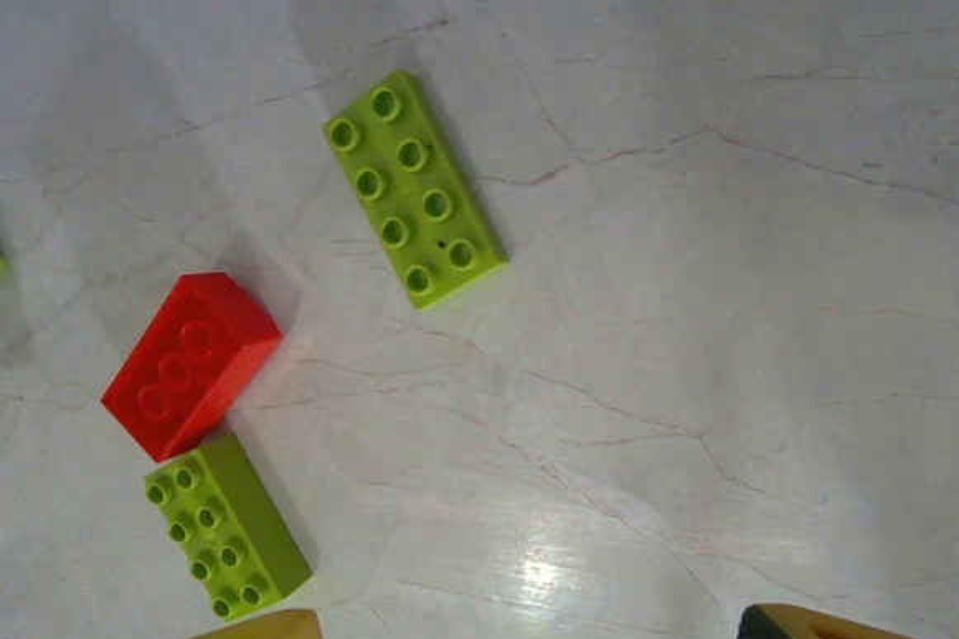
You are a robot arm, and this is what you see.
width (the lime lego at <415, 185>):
3.2 cm
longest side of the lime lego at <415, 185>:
6.2 cm
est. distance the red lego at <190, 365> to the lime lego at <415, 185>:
9.8 cm
